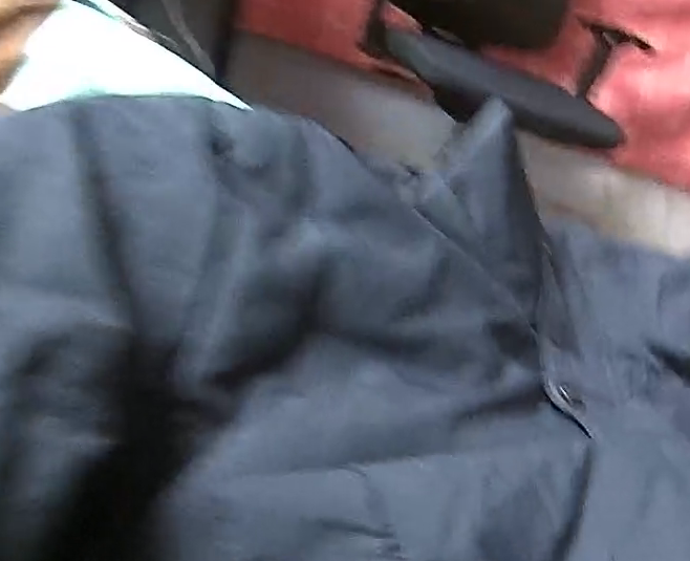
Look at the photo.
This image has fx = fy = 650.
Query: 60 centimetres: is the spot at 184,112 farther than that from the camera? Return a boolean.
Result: False
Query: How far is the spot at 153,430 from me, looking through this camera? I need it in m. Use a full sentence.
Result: The z-distance from the camera to the spot at 153,430 is 0.18 metres.
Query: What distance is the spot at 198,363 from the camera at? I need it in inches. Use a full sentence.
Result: The camera is separated from the spot at 198,363 by 8 inches.
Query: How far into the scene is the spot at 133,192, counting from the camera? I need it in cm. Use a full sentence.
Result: Measured from the camera, the spot at 133,192 is 22 centimetres away.
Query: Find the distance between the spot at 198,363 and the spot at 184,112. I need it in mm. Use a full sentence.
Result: The distance of the spot at 198,363 from the spot at 184,112 is about 112 millimetres.
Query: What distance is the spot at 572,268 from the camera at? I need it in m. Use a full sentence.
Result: Along the camera's viewing axis, the spot at 572,268 is 0.38 metres out.
